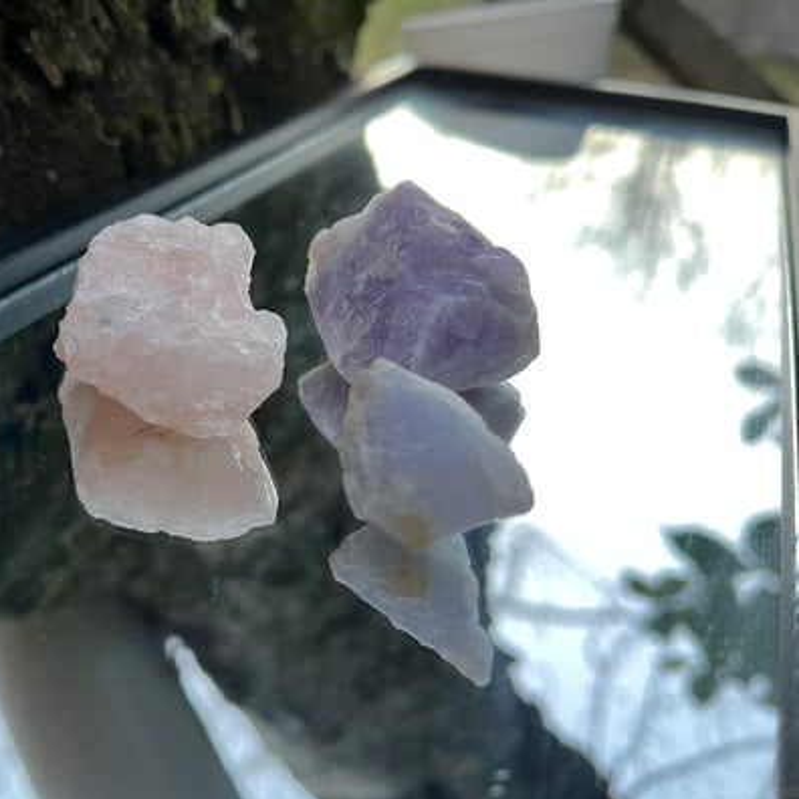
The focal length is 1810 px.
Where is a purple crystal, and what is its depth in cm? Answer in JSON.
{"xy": [420, 293], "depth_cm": 28.0}
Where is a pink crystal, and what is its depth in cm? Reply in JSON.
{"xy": [174, 325], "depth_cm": 27.2}
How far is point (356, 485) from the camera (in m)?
0.257
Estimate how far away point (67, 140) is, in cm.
36.6
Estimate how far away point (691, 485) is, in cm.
27.3
